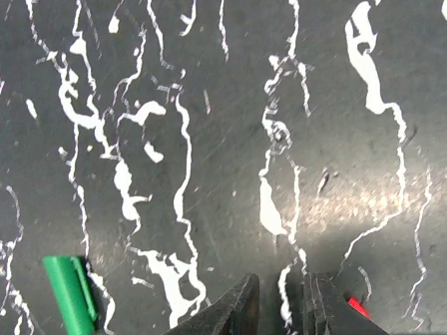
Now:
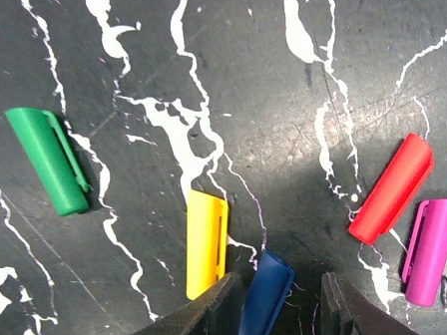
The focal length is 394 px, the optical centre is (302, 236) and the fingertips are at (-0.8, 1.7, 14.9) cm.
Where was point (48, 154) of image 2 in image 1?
[69, 292]
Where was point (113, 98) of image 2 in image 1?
[124, 249]
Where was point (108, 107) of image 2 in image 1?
[120, 255]
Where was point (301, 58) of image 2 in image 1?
[271, 230]
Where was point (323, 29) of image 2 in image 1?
[289, 210]
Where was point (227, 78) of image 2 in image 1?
[213, 240]
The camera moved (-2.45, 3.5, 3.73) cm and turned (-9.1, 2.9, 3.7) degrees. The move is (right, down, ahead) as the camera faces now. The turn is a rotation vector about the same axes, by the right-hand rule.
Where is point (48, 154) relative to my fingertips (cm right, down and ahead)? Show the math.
Match in image 1: (69, 292)
Lens distortion: small
Without the rotation = (69, 292) rotated by (9.1, -2.9, -3.7) degrees = (47, 246)
Shift in y = 246 - 154 = 92 px
Pixels from centre = 246 - 236 = 10 px
Depth = (focal length × move down - pixels from centre × move ahead) / shift = (394 × 3.5 - 10 × 3.73) / 92 = (1379 - 37.3) / 92 = 1341.7 / 92 = 14.6 cm
Right of the camera = (x - centre x) × depth / focal length = (48 - 302) × 14.6 / 394 = -9.4 cm
Down from the camera = (y - centre y) × depth / focal length = (154 - 236) × 14.6 / 394 = -3.0 cm
Offset = (right, down, depth) - fingertips = (-9.4, -3.0, 14.6) - (-0.8, 1.7, 14.9) = (-8.6, -4.7, -0.3) cm
Between the fingers? no
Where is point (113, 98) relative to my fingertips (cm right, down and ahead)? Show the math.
Match in image 1: (124, 249)
Lens distortion: small
Without the rotation = (124, 249) rotated by (9.1, -2.9, -3.7) degrees = (98, 198)
Shift in y = 198 - 98 = 100 px
Pixels from centre = 198 - 236 = -38 px
Depth = (focal length × move down - pixels from centre × move ahead) / shift = (394 × 3.5 - (-38) × 3.73) / 100 = (1379 - (-141.74)) / 100 = 1520.74 / 100 = 15.2 cm
Right of the camera = (x - centre x) × depth / focal length = (113 - 302) × 15.2 / 394 = -7.3 cm
Down from the camera = (y - centre y) × depth / focal length = (98 - 236) × 15.2 / 394 = -5.3 cm
Offset = (right, down, depth) - fingertips = (-7.3, -5.3, 15.2) - (-0.8, 1.7, 14.9) = (-6.5, -7.0, 0.3) cm
Between the fingers? no
